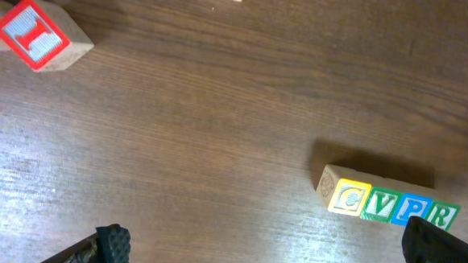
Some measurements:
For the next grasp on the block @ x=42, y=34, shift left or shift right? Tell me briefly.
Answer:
Left!
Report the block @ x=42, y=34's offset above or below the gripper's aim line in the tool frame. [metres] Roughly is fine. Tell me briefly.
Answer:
Go 0.06 metres up.
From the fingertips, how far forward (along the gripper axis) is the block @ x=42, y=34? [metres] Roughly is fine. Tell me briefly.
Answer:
Roughly 0.09 metres.
